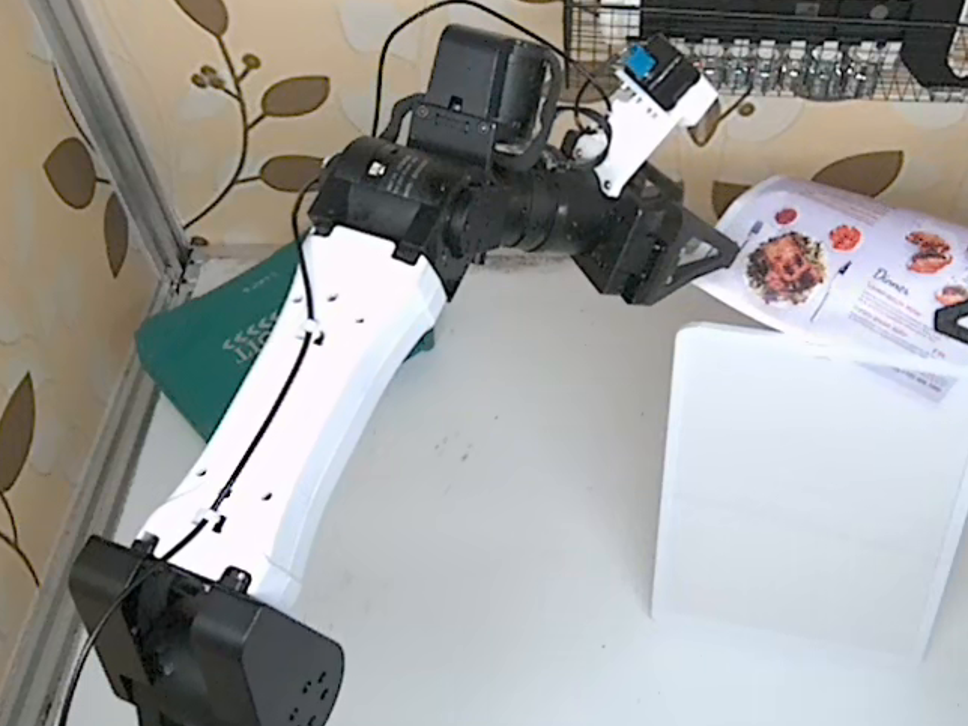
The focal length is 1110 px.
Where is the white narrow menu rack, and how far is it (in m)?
(767, 451), 0.781 m
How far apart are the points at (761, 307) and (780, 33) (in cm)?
25.0
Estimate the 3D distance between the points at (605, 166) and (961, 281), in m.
0.252
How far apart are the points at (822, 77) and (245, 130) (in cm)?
60.7
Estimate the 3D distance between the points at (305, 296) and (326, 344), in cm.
2.9
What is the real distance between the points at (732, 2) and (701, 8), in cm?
2.4
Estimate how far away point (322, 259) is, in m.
0.542
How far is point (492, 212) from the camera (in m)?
0.583
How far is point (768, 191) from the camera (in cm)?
80.7
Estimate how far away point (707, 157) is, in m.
1.164
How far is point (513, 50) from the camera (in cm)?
60.1
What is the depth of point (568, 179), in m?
0.657
